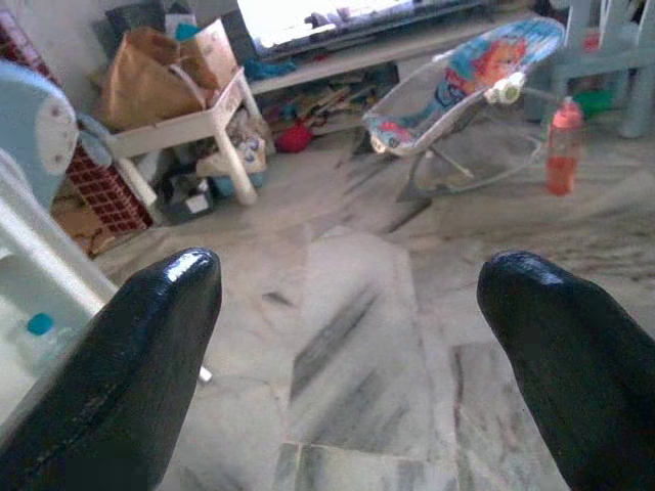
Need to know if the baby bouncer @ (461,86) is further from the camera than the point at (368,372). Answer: yes
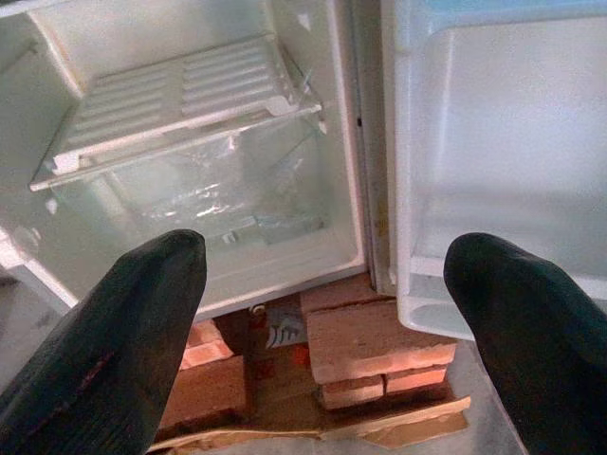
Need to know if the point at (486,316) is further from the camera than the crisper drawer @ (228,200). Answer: no
